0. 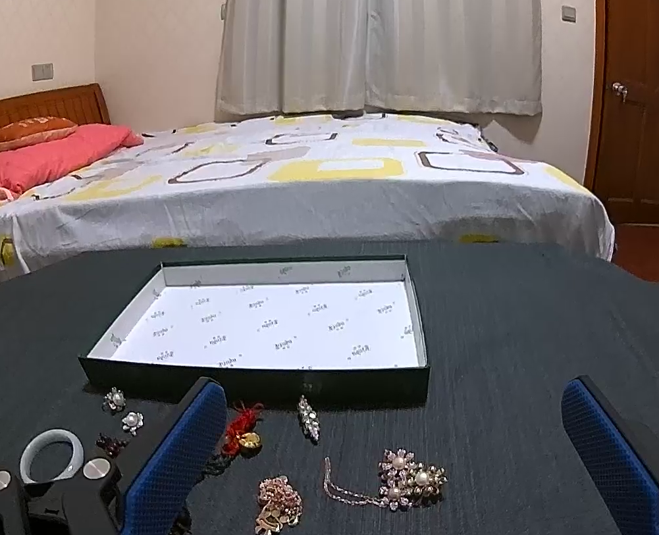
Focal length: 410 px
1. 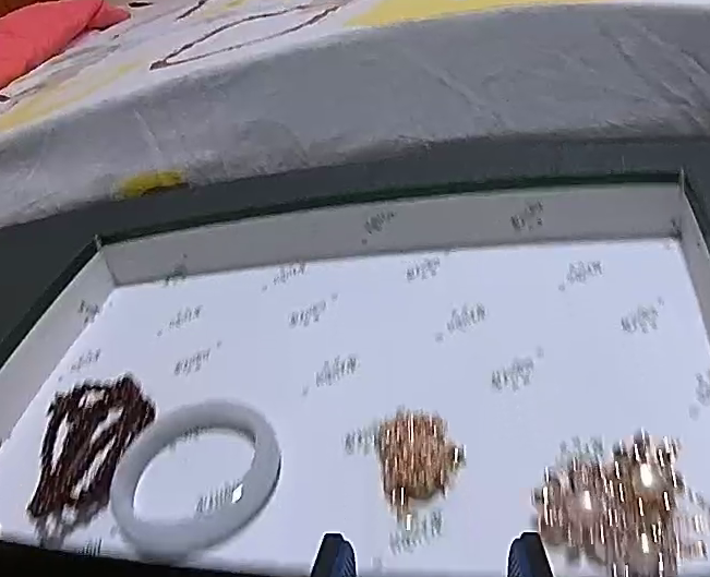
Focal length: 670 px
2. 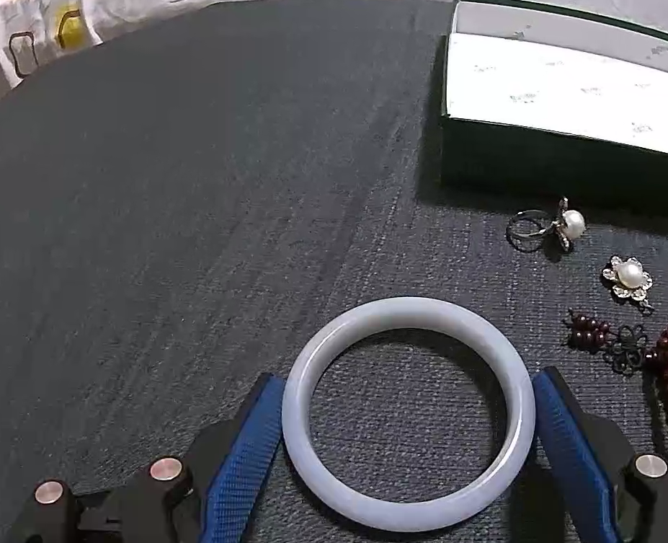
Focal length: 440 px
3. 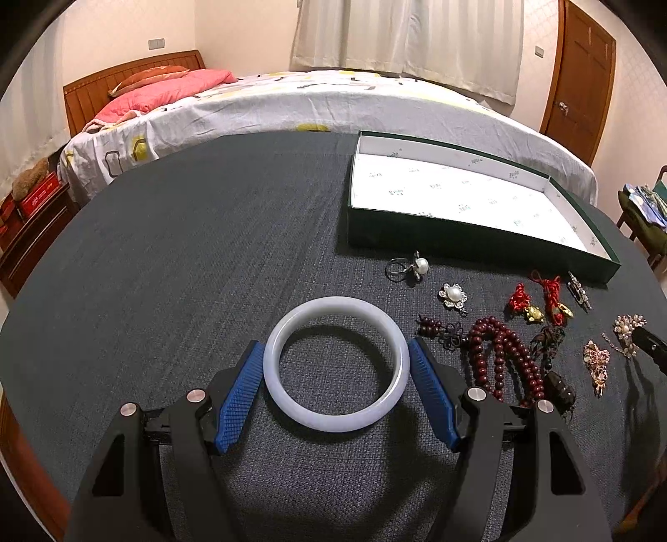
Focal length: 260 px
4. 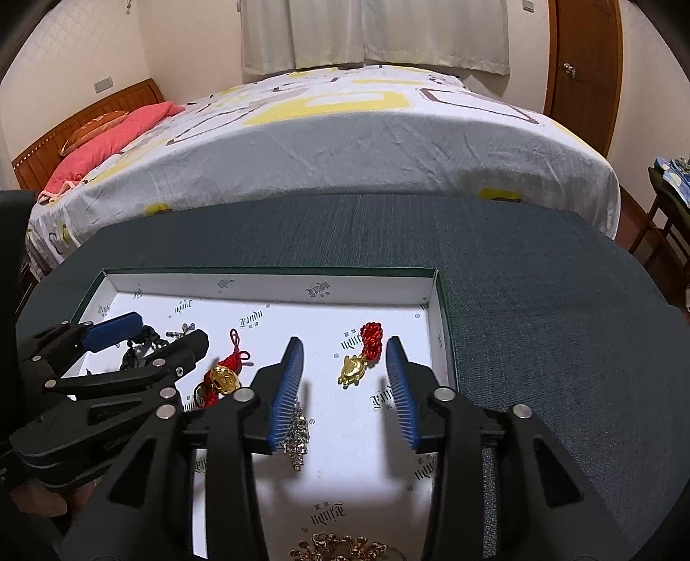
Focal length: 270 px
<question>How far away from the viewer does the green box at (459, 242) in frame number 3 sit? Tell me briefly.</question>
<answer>Maybe 17.8 cm.</answer>
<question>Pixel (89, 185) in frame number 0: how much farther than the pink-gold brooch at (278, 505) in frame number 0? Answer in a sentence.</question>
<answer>Depth difference is 71.6 cm.</answer>
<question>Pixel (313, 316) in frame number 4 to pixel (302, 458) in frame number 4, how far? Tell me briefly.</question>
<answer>Approximately 9.5 cm.</answer>
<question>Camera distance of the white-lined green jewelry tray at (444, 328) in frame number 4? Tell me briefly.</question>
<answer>13.3 cm.</answer>
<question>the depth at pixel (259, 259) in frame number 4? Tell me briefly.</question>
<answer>Roughly 26.0 cm from the viewpoint.</answer>
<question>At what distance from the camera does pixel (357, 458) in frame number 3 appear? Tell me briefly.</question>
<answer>Somewhere near 9.9 cm.</answer>
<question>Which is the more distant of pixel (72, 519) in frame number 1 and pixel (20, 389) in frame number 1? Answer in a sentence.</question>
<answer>That's pixel (20, 389) in frame number 1.</answer>
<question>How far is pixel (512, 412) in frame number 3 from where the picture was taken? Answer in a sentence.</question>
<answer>I'd estimate 6.4 cm.</answer>
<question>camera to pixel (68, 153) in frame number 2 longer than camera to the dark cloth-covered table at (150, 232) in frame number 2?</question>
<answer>Yep</answer>
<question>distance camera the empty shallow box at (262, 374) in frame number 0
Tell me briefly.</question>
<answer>Somewhere near 31.2 cm.</answer>
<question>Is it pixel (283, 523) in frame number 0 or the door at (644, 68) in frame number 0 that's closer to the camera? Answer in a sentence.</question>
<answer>Pixel (283, 523) in frame number 0 is in front.</answer>
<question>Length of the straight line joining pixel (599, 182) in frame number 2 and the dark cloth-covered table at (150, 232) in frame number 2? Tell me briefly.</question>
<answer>Close to 19.4 cm.</answer>
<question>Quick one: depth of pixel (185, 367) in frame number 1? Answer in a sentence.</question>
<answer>The depth is 31.0 cm.</answer>
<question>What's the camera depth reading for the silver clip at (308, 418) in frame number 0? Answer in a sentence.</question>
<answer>The camera is 29.8 cm from the silver clip at (308, 418) in frame number 0.</answer>
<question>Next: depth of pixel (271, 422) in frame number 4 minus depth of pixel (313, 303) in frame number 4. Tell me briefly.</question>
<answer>Roughly -12.1 cm.</answer>
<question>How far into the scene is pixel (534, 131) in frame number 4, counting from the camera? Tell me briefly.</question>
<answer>25.8 cm.</answer>
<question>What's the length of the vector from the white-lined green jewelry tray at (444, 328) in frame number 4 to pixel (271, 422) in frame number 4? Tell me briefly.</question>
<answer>Close to 10.1 cm.</answer>
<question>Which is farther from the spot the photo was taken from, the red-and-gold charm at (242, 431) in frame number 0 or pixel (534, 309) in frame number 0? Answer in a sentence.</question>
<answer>Pixel (534, 309) in frame number 0 is deeper.</answer>
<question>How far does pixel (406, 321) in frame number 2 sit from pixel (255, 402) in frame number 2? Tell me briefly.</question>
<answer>About 5.4 cm.</answer>
